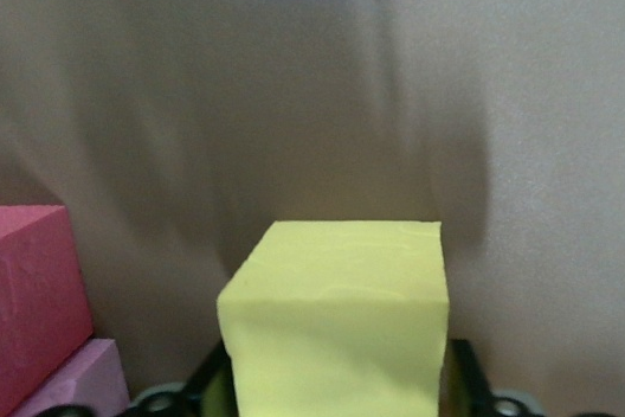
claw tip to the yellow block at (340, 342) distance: 0.047 metres
